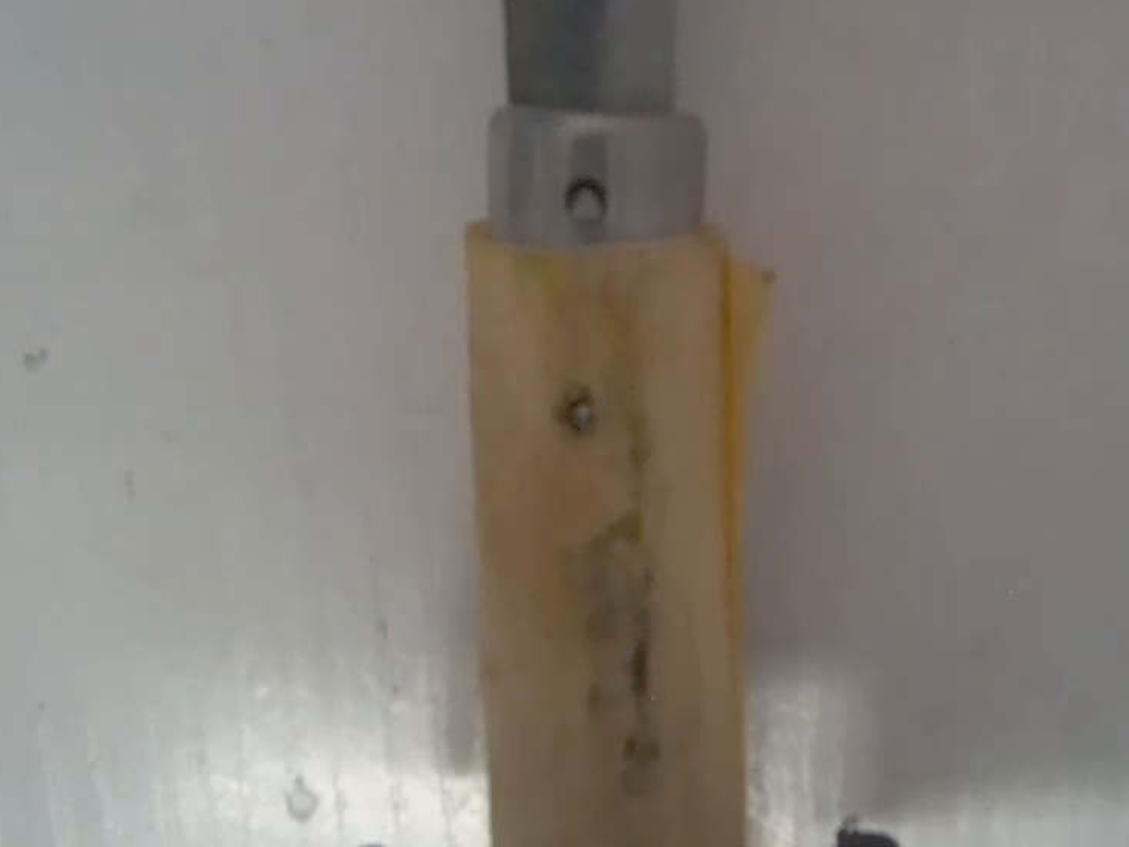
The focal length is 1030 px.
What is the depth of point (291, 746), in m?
0.11
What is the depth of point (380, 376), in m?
0.10
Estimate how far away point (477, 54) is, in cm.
8.9
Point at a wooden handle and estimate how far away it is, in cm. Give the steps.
Location: (618, 331)
Edge pixels: (486, 709), (742, 709)
Size in pixels = 742 - 486 = 256 px
True size ≈ 2.2 cm
Depth = focal length * true size / size in pixels = 1030 * 2.2 / 256 = 8.9 cm
